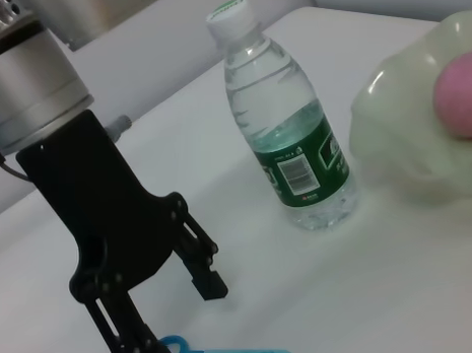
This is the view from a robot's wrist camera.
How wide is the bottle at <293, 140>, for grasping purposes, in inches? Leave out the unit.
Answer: 2.3
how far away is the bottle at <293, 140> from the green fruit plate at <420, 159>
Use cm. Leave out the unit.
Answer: 11.1
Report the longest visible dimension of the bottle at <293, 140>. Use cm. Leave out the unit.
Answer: 17.9
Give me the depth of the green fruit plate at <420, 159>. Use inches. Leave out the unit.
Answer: 18.6
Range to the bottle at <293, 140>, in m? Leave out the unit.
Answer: 0.426
